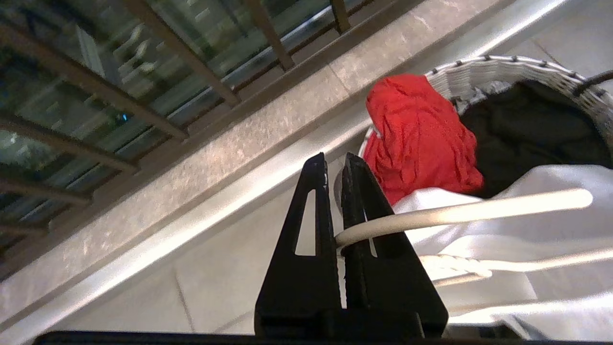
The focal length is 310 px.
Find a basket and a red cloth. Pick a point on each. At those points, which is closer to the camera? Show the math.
Basket: pixel (456, 77), depth ≈ 54.0 cm
Red cloth: pixel (420, 157), depth ≈ 46.1 cm
Comparison: 46.1 < 54.0
Closer to the camera: red cloth
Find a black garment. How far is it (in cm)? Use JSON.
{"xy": [533, 130], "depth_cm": 45.6}
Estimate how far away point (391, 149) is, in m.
0.48
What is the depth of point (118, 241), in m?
0.68
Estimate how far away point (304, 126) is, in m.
0.63
